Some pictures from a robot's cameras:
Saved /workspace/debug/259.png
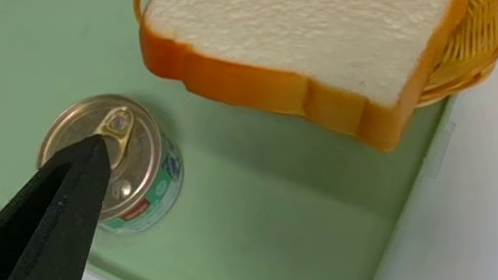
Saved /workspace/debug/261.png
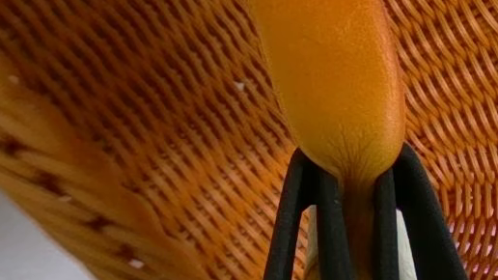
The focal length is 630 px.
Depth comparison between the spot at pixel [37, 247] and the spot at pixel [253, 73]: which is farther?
spot at pixel [253, 73]

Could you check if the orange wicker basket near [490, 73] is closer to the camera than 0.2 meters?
Nope

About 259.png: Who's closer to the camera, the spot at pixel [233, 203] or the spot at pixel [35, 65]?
spot at pixel [233, 203]

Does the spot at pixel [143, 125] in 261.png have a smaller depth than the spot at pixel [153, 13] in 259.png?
Yep

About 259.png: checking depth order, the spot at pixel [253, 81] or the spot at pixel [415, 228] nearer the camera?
spot at pixel [253, 81]

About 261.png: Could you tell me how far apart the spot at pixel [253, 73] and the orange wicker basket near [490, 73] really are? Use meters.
0.104

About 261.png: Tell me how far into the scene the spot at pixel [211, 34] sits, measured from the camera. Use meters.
0.254

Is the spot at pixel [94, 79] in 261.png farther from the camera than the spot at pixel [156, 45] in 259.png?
Nope

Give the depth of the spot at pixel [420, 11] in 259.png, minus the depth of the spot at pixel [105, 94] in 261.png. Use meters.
0.037

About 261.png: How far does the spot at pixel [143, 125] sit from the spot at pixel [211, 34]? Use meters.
0.046

